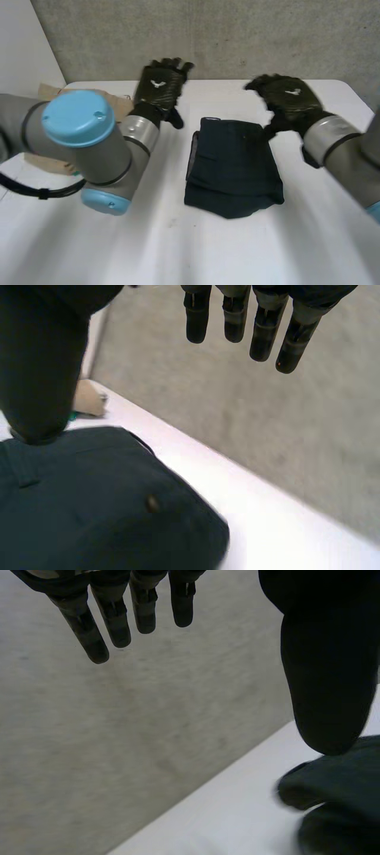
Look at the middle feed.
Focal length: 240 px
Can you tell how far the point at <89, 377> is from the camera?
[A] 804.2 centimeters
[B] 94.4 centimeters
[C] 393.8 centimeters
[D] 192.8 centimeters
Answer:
B
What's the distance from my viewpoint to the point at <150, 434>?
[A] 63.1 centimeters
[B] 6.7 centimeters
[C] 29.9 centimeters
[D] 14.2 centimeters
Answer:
A
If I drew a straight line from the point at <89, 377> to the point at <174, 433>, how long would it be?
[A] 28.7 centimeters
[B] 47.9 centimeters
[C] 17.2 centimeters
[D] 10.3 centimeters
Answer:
B
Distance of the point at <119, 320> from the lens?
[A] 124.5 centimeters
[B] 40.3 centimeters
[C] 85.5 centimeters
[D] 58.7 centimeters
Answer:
C
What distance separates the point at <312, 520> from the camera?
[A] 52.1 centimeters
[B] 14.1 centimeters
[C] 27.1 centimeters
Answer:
A
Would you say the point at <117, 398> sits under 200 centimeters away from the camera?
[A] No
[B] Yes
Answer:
B
